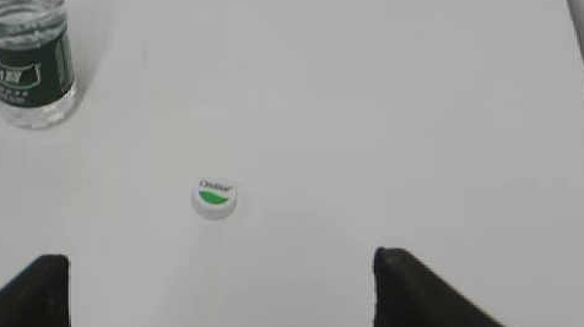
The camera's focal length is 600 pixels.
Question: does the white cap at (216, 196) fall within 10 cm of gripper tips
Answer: No.

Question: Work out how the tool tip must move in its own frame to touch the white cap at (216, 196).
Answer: Left: 0.1 cm, then down: 11.5 cm, then forward: 27.6 cm.

